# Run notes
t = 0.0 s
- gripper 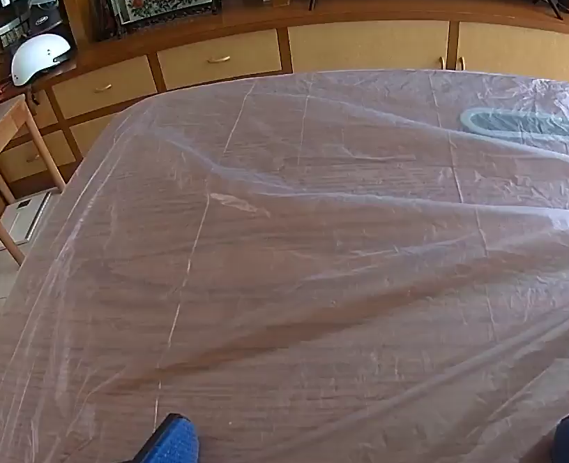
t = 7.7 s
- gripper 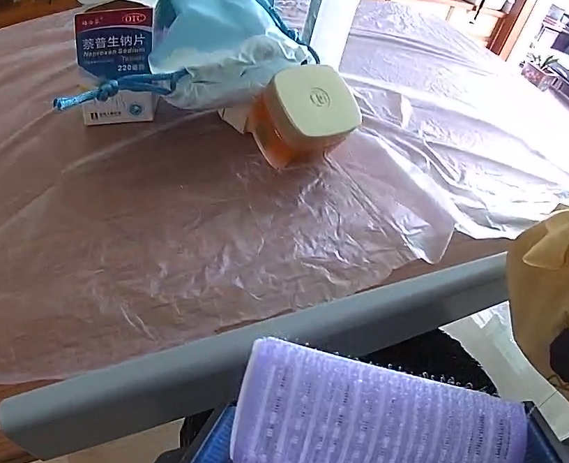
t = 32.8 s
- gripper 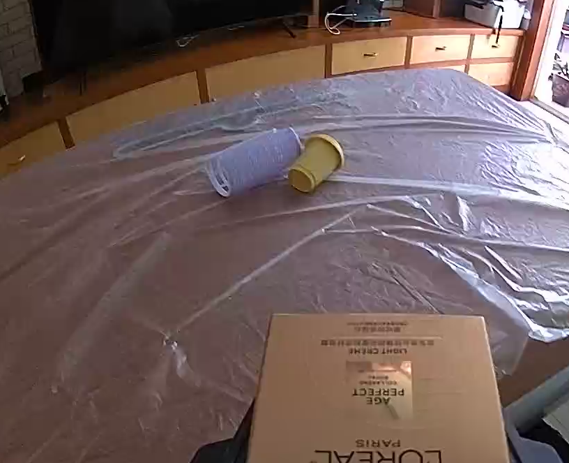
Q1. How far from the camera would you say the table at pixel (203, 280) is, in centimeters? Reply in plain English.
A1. The table at pixel (203, 280) sits about 27.6 centimeters away.

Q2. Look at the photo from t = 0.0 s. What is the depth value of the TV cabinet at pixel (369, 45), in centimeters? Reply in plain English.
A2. It's about 138.2 centimeters away.

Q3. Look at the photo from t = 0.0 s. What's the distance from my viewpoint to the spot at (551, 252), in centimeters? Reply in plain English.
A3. It's 13.2 centimeters away.

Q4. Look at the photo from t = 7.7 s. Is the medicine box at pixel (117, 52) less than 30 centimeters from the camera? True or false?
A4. true

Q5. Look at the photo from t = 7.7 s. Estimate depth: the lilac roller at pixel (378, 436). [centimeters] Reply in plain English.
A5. Roughly 8.5 centimeters from the viewpoint.

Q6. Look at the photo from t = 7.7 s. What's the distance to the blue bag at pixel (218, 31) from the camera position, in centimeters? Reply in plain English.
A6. The blue bag at pixel (218, 31) sits about 21.5 centimeters away.

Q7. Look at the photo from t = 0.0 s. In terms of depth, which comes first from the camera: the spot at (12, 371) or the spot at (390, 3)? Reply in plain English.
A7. The spot at (12, 371), I think.

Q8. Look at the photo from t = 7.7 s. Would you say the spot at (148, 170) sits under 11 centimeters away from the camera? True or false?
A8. false

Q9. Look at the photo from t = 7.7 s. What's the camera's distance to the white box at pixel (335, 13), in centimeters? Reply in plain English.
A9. About 28.4 centimeters from the camera.

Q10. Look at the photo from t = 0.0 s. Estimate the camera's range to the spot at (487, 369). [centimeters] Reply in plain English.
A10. About 10.7 centimeters from the camera.

